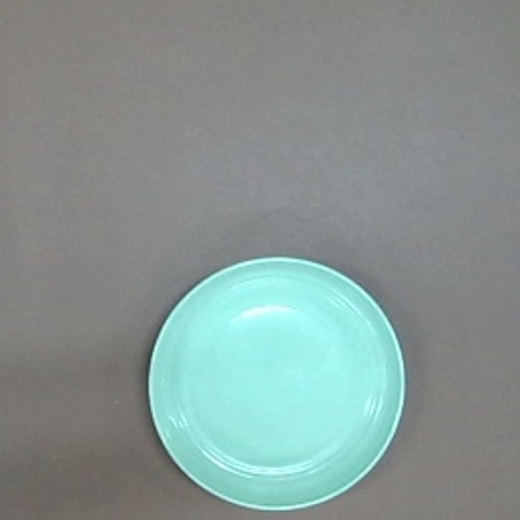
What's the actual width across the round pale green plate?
Roughly 198 millimeters
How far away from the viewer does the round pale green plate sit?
Roughly 624 millimeters
